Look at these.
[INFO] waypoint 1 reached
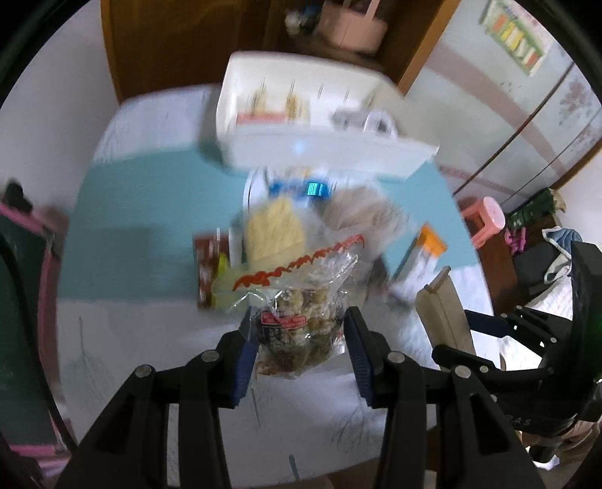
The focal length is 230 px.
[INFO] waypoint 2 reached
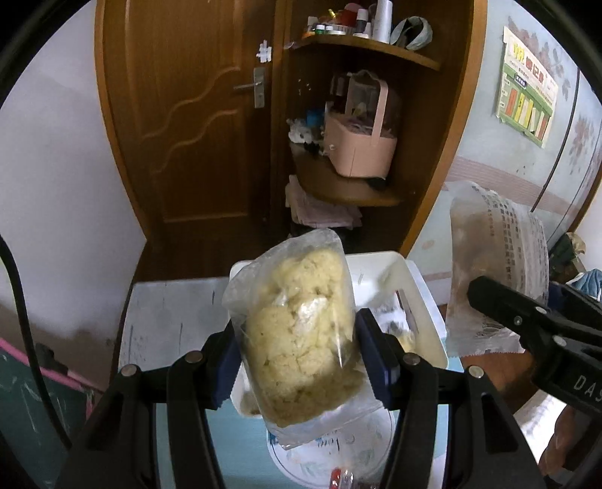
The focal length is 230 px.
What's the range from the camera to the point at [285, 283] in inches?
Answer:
~4.0 inches
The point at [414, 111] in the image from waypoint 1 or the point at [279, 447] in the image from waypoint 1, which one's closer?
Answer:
the point at [279, 447] in the image from waypoint 1
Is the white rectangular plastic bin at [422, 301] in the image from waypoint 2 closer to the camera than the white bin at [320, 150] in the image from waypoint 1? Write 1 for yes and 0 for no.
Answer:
0
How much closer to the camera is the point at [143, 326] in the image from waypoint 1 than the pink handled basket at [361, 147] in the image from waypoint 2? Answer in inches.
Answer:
15.8 inches
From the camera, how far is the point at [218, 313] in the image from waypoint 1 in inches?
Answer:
~8.5 inches
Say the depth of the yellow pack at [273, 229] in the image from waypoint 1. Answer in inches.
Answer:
~8.5 inches
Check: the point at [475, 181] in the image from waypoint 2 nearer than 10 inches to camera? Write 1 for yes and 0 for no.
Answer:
0
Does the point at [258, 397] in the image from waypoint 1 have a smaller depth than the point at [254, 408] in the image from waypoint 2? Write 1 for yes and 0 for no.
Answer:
1
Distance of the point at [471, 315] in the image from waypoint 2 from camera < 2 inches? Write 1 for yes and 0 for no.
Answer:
0
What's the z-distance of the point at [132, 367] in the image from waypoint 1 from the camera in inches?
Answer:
~6.8 inches
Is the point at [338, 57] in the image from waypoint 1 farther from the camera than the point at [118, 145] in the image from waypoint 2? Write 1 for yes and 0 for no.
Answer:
0
